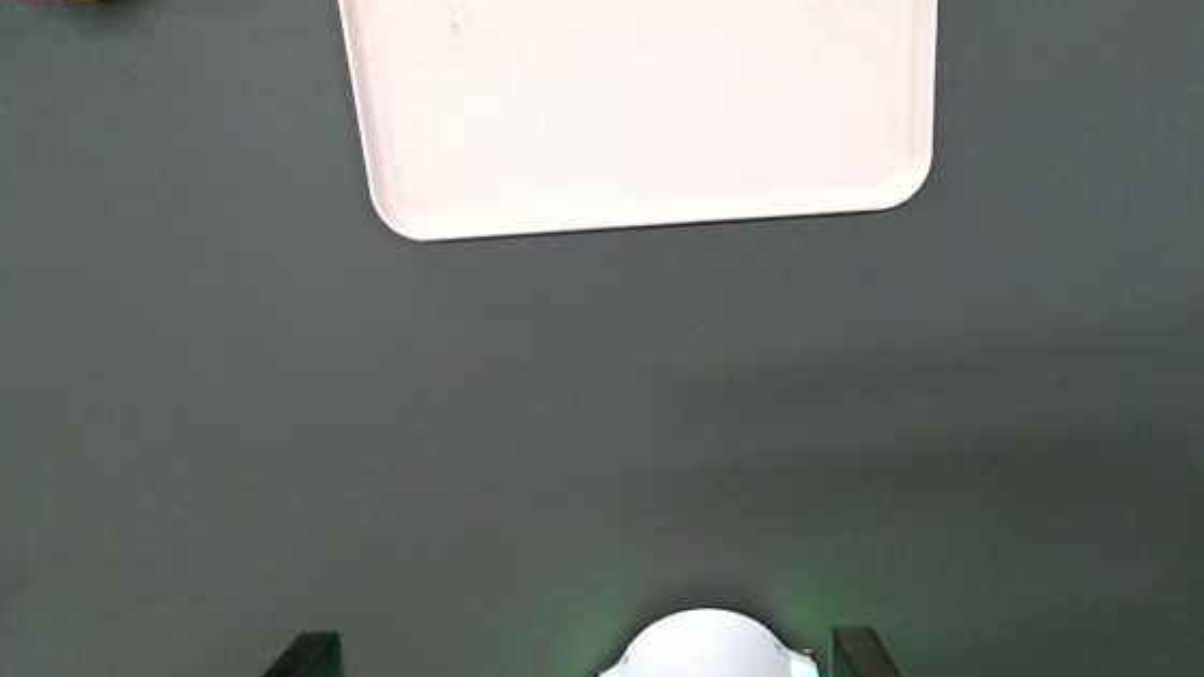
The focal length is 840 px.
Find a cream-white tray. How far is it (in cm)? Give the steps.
Position in the image: (605, 33)
Edge pixels: (347, 39), (934, 39)
Size in the image = 934 - 347 = 587 px
Physical size ≈ 36.6 cm
Depth = focal length × physical size / size in the image = 840 × 36.6 / 587 = 52.4 cm
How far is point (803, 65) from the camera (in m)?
0.53
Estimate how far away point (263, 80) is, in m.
0.53
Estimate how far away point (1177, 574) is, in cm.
65.0
